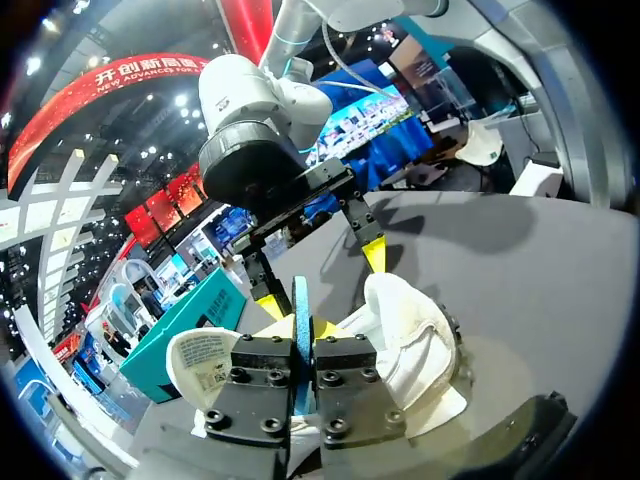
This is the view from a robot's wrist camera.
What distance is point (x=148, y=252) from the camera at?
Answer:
5.44 m
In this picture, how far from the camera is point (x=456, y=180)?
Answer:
2.03 m
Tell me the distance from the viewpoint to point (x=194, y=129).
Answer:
5.11 m
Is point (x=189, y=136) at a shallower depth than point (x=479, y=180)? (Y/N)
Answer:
N
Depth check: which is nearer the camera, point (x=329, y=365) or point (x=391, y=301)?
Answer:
point (x=329, y=365)
